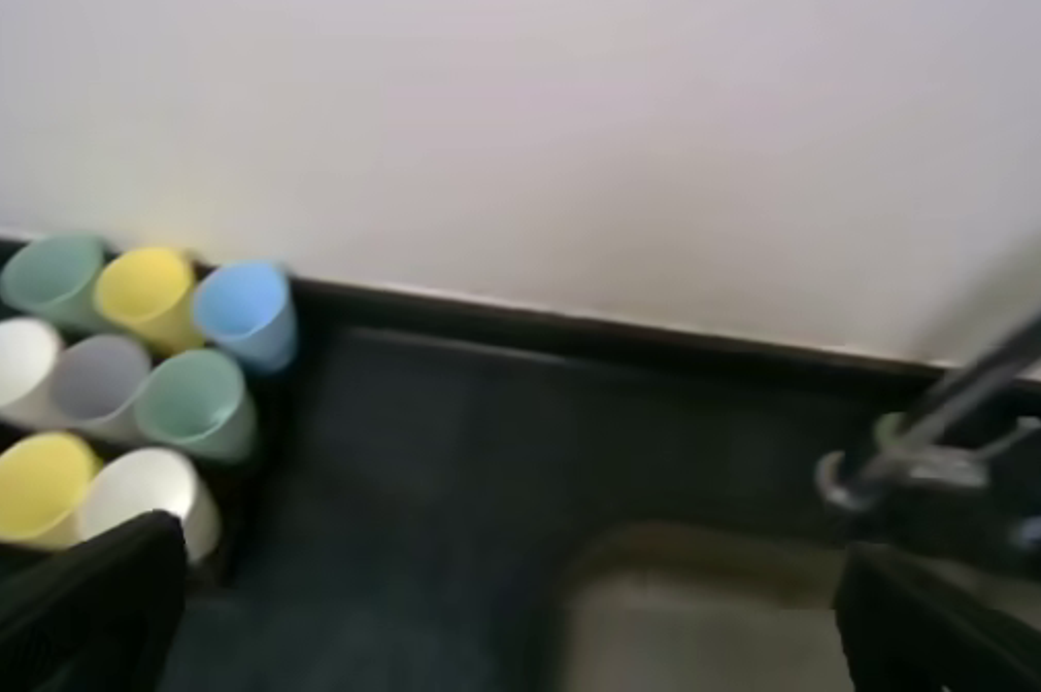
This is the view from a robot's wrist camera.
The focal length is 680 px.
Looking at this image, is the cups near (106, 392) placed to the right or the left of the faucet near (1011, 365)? left
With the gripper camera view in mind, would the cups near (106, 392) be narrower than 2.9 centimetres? nope
